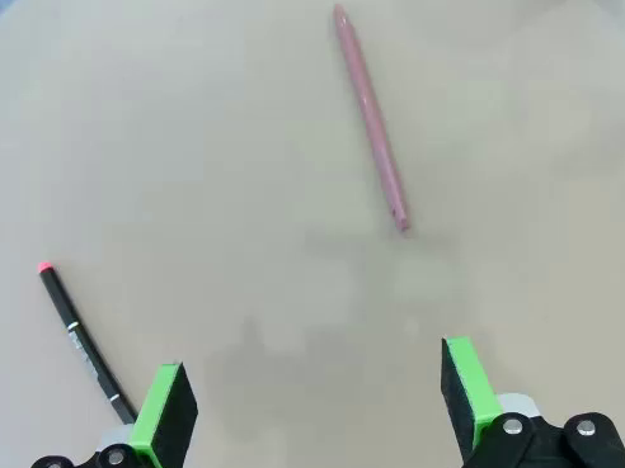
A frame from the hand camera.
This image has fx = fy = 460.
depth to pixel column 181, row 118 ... 0.275m
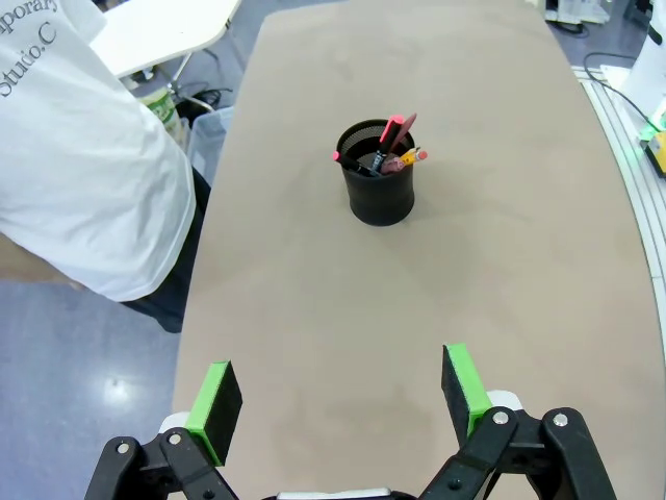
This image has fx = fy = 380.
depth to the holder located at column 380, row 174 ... 0.402m
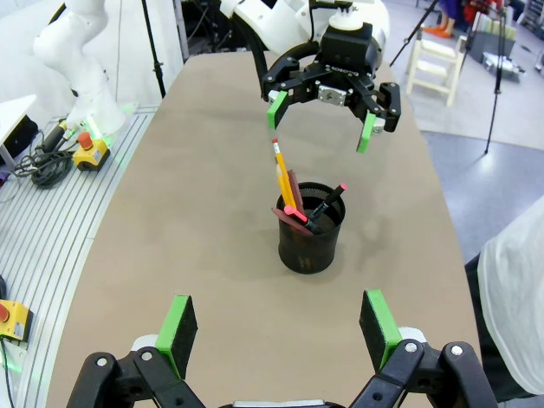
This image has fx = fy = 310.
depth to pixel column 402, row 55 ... 3.102m
